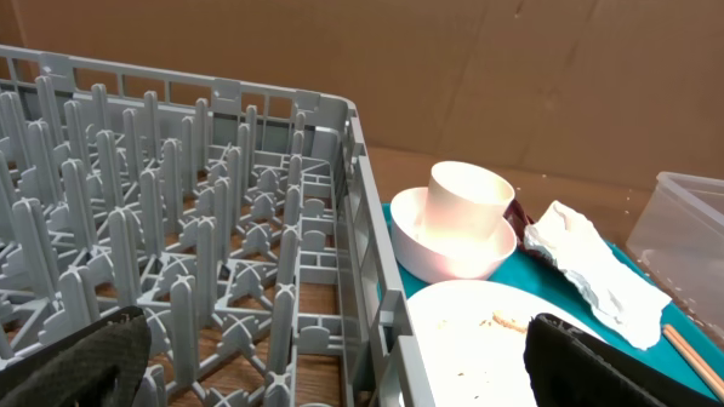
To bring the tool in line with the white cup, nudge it right.
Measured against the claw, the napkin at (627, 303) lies right.
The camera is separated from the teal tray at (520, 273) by 39.7 cm.
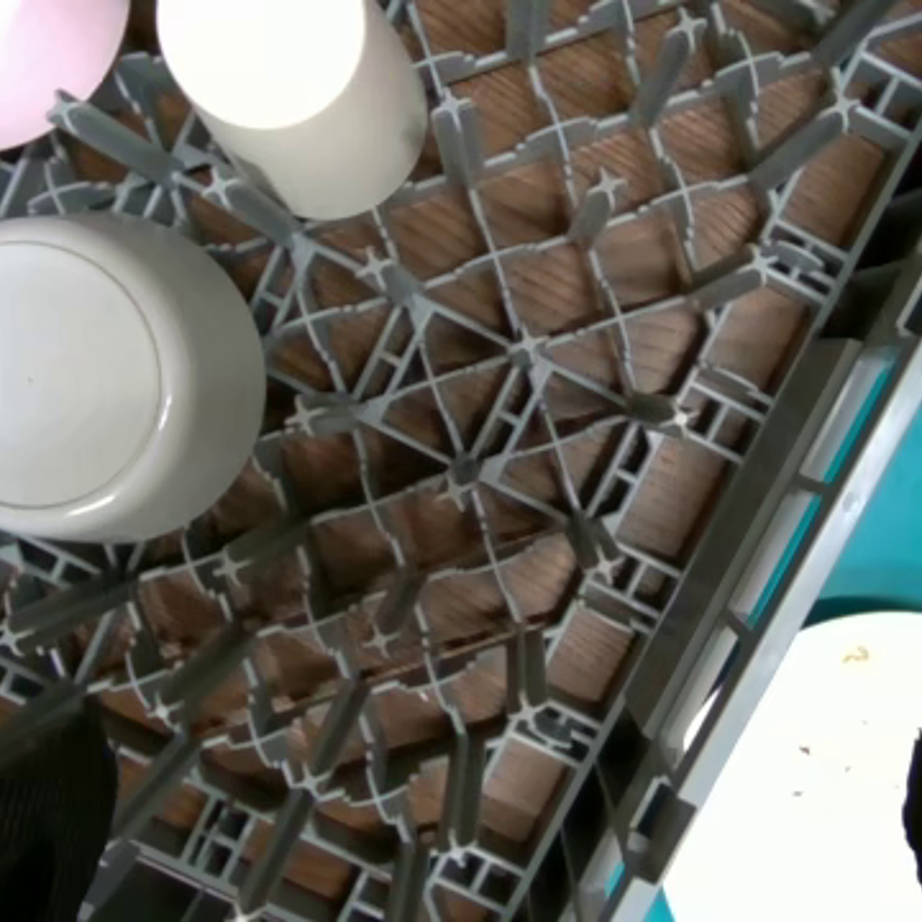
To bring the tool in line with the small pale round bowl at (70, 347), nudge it left.
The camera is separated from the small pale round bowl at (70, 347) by 25.0 cm.
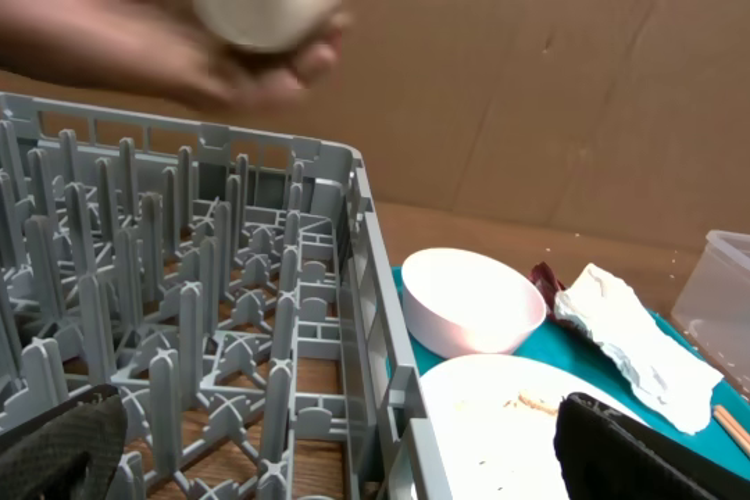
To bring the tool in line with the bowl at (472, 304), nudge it right.
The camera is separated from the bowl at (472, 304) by 39.3 cm.
